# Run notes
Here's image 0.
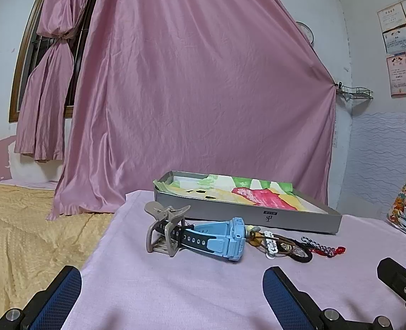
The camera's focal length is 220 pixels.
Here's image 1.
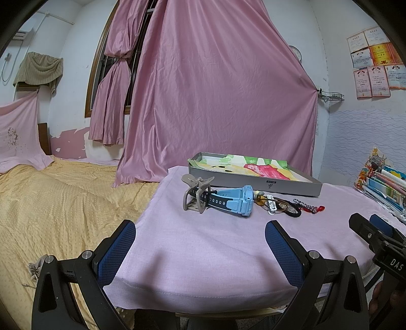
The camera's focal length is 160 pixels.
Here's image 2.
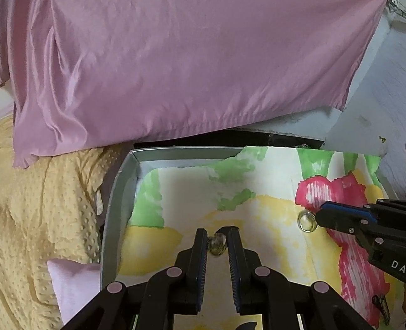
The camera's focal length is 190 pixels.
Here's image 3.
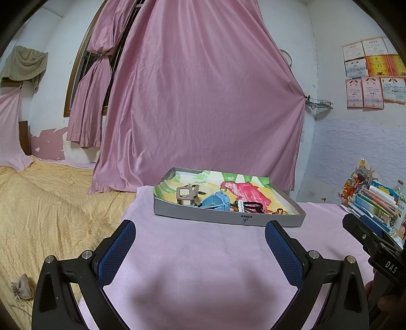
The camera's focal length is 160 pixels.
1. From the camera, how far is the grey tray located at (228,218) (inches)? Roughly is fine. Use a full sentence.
The grey tray located at (228,218) is at a depth of 11 inches.
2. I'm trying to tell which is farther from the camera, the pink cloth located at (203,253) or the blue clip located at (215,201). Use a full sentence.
Of the pink cloth located at (203,253) and the blue clip located at (215,201), the more remote from the camera is the blue clip.
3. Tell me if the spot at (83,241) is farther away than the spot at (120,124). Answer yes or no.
No
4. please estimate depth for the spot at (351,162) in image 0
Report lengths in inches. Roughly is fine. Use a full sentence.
The camera is separated from the spot at (351,162) in image 0 by 53 inches.
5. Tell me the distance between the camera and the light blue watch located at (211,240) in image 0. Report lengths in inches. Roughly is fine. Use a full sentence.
The light blue watch located at (211,240) in image 0 has a depth from the camera of 9 inches.
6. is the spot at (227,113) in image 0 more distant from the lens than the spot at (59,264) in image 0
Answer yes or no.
Yes
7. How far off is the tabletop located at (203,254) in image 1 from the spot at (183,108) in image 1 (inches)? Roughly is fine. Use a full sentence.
From the spot at (183,108) in image 1 to the tabletop located at (203,254) in image 1 it is 43 inches.
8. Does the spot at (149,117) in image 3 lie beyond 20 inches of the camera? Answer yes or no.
Yes
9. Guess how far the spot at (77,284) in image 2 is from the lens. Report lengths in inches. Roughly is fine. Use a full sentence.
The spot at (77,284) in image 2 sits 4 inches from the camera.
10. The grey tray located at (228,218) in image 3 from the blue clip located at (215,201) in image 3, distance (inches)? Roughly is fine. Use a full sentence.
The actual distance between the grey tray located at (228,218) in image 3 and the blue clip located at (215,201) in image 3 is close to 2 inches.
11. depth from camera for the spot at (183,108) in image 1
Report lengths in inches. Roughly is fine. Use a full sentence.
The photo places the spot at (183,108) in image 1 at a depth of 42 inches.
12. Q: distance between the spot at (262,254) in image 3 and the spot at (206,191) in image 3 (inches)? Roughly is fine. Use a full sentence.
From the spot at (262,254) in image 3 to the spot at (206,191) in image 3 it is 10 inches.
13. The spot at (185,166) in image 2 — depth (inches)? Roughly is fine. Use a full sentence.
Looking through the camera, the spot at (185,166) in image 2 is about 7 inches away.
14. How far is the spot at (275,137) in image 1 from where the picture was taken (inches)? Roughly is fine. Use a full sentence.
The distance between the lens and the spot at (275,137) in image 1 is 44 inches.
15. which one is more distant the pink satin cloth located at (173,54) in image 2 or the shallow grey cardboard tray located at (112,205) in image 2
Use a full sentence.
Out of the pink satin cloth located at (173,54) in image 2 and the shallow grey cardboard tray located at (112,205) in image 2, the one further from the camera is the pink satin cloth.
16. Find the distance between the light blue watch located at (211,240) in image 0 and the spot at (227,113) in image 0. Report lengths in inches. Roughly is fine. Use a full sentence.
The actual distance between the light blue watch located at (211,240) in image 0 and the spot at (227,113) in image 0 is close to 41 inches.
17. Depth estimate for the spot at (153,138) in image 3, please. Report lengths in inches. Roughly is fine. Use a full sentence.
The range from the camera to the spot at (153,138) in image 3 is 39 inches.
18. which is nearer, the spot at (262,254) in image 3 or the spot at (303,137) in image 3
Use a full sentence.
In the depth comparison of the spot at (262,254) in image 3 and the spot at (303,137) in image 3, the closer one is the spot at (262,254) in image 3.
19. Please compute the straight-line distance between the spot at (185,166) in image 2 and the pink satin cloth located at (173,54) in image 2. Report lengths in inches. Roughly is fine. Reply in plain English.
Straight-line distance, the spot at (185,166) in image 2 to the pink satin cloth located at (173,54) in image 2: 23 inches.
